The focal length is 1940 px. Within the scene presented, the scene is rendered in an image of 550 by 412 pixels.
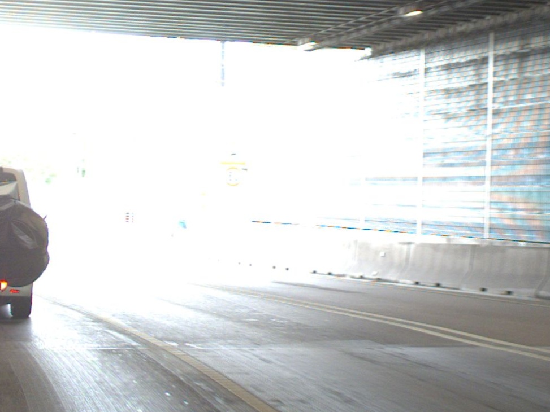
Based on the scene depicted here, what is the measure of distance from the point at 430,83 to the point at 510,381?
26.9 meters

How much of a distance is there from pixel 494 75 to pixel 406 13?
84.2 inches

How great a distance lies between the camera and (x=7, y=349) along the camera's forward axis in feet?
60.5

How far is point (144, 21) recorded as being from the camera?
139ft

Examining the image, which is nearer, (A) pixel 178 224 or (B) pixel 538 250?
(B) pixel 538 250

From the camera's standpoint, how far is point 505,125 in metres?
37.9

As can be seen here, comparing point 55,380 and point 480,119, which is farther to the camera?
point 480,119

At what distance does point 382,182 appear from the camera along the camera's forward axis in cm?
4549

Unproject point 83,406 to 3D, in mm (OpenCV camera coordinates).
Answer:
(-1354, 1416, 13681)

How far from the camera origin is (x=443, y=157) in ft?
136

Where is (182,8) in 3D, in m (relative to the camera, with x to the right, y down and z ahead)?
(-1.86, -3.97, 39.20)

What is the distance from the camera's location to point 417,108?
43.1 metres

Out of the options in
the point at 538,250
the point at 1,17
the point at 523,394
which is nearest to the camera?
the point at 523,394

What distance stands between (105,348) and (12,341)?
1.06 meters

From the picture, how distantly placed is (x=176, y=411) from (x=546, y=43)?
23.8 metres

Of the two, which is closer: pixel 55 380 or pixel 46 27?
pixel 55 380

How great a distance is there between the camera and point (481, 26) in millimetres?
39839

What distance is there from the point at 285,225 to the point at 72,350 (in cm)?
3531

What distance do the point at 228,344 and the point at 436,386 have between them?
4.35m

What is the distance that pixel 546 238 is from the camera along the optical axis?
3573cm

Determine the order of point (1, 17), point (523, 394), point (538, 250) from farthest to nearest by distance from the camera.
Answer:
point (1, 17) > point (538, 250) > point (523, 394)

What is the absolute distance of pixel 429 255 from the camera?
38050 millimetres

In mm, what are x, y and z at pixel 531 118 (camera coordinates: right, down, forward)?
(4817, -1631, 36563)
